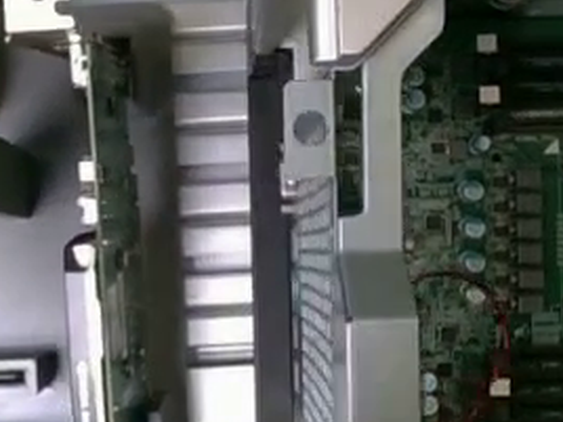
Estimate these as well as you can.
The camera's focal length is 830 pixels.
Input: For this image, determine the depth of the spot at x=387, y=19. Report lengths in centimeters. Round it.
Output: 20 cm.
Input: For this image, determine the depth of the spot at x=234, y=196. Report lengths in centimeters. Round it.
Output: 36 cm.
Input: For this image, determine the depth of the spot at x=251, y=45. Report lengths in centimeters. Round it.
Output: 35 cm.
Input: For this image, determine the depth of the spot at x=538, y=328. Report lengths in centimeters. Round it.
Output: 35 cm.
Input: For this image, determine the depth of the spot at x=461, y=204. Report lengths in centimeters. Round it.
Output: 35 cm.
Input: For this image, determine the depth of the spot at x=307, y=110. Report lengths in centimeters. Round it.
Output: 21 cm.
